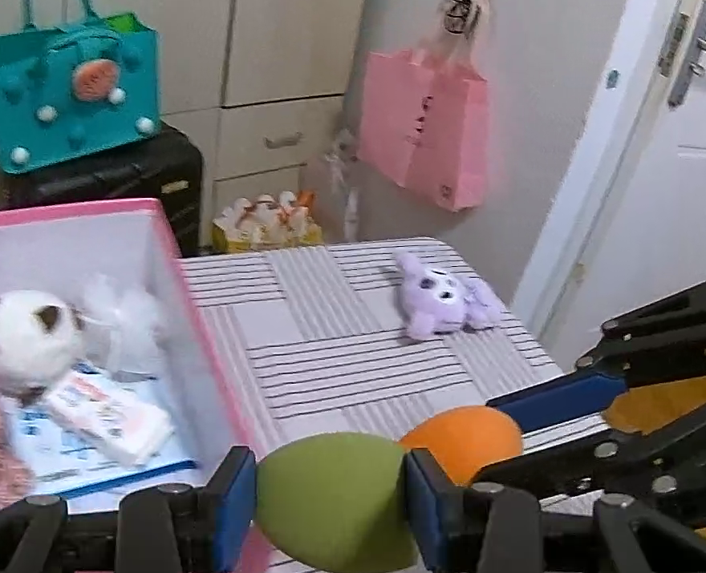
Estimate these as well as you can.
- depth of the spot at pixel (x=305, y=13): 4.0 feet
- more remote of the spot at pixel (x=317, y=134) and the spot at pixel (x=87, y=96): the spot at pixel (x=317, y=134)
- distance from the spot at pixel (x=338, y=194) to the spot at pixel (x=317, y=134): 0.6 feet
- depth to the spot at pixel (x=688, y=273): 4.9 feet
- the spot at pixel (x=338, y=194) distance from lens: 4.8 feet
